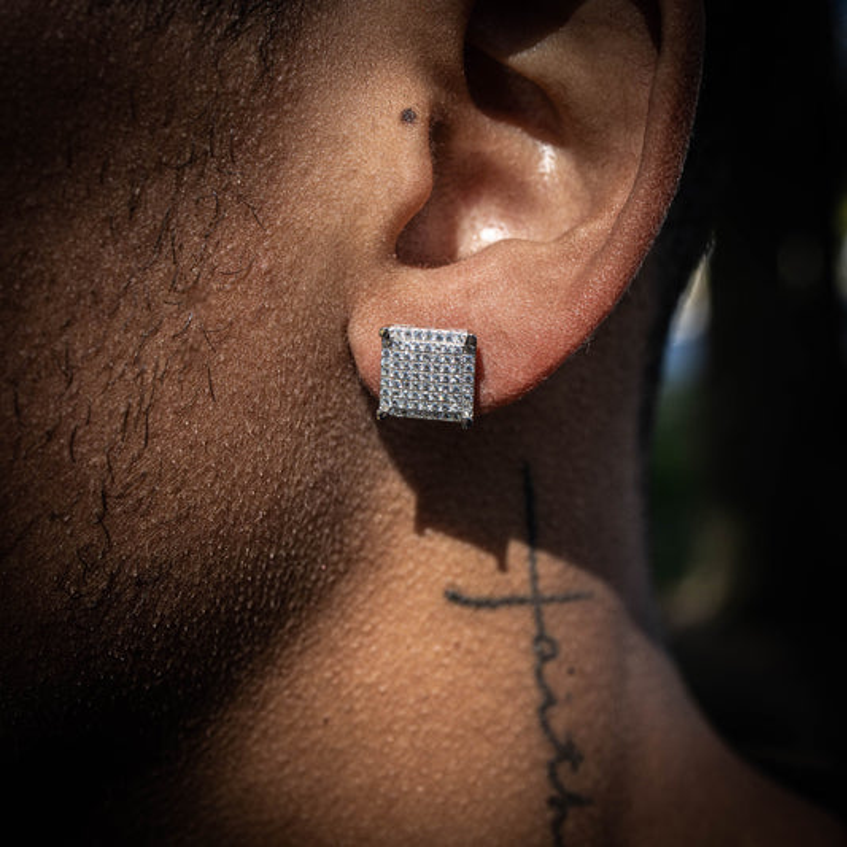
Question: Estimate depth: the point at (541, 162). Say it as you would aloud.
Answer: One hundred twenty-nine millimetres

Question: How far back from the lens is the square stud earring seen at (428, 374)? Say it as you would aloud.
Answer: One hundred nineteen millimetres

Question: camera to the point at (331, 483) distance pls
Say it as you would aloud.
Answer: One hundred twenty-nine millimetres

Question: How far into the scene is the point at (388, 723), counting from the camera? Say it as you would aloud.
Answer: One hundred thirty-five millimetres

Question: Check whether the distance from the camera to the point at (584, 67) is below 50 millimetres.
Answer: Nope

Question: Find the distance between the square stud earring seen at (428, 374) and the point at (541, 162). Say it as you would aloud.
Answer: Thirty-one millimetres

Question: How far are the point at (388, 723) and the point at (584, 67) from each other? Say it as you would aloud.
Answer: Eighty-two millimetres

